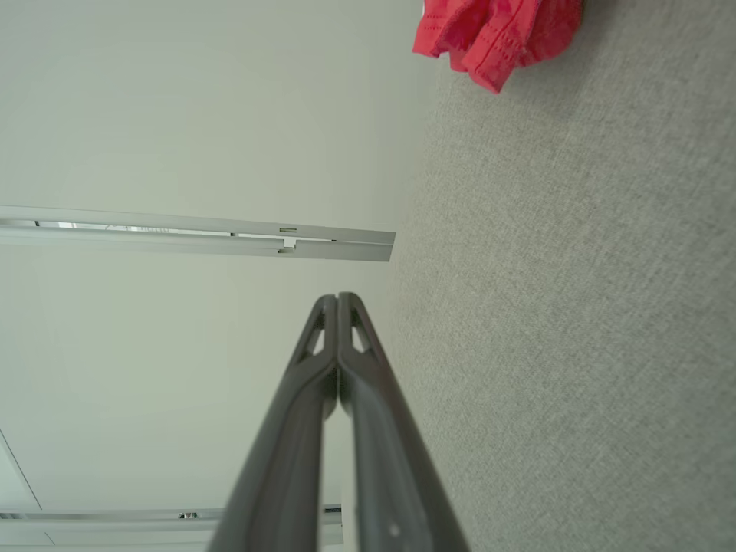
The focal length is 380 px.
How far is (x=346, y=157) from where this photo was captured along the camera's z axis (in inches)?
28.11

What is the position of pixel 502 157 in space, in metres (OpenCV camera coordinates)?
(0.083, -0.074, 0.245)

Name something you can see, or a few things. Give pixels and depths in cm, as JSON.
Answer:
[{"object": "garment", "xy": [494, 35], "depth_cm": 15.8}]

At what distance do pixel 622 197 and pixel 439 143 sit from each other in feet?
0.669

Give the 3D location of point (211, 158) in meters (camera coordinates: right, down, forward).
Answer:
(-0.287, -0.217, 0.666)

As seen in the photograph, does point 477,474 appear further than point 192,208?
No

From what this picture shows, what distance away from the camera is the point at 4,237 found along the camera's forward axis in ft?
2.086

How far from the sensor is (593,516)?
165 mm

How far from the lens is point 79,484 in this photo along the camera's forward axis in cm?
103.2

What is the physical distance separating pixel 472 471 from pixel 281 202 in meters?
0.607

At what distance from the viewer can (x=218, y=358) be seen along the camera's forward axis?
35.15 inches

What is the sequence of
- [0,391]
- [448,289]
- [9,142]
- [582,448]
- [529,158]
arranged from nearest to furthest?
[582,448] < [529,158] < [448,289] < [9,142] < [0,391]

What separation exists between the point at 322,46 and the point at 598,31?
1.768 feet

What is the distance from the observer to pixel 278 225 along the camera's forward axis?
0.758m

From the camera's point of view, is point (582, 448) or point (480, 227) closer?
point (582, 448)

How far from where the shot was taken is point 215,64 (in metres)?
0.592

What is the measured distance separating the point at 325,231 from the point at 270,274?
0.510 ft

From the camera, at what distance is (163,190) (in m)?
0.678
